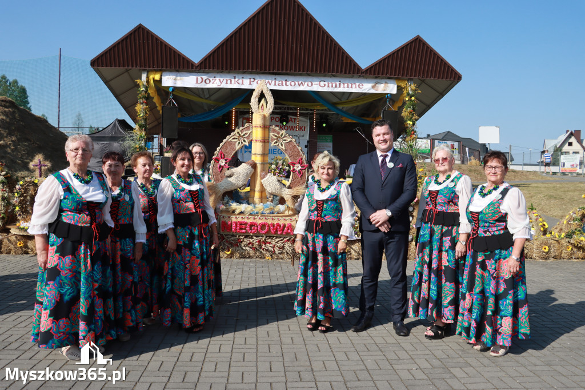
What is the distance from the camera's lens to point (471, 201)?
143 inches

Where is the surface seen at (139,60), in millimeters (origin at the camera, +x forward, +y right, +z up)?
(10070, -3642, 3193)

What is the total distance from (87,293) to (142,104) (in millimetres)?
7747

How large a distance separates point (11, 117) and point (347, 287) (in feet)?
73.0

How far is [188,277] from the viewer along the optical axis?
12.4ft

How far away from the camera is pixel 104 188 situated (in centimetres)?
330

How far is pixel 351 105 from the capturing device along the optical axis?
13031 mm

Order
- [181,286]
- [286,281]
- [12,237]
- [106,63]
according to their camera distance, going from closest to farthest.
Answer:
[181,286], [286,281], [12,237], [106,63]

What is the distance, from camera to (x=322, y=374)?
306 cm

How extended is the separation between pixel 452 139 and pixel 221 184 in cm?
4219

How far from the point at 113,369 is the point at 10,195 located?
5963 mm

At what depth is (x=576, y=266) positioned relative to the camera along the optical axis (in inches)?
287

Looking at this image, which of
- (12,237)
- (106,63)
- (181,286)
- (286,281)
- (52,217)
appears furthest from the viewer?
(106,63)

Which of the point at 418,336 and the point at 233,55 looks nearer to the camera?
the point at 418,336

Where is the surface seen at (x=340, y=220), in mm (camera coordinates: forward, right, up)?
(4020, 459, -242)

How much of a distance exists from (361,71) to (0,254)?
854cm

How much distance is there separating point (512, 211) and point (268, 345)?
229 cm

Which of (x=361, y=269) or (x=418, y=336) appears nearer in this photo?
(x=418, y=336)

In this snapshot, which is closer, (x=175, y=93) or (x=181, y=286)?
(x=181, y=286)

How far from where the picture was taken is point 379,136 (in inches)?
154

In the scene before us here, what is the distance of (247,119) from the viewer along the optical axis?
15.5 metres

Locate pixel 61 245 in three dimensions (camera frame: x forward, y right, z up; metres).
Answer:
(3.10, -1.70, -0.37)

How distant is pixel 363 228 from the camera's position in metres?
4.00
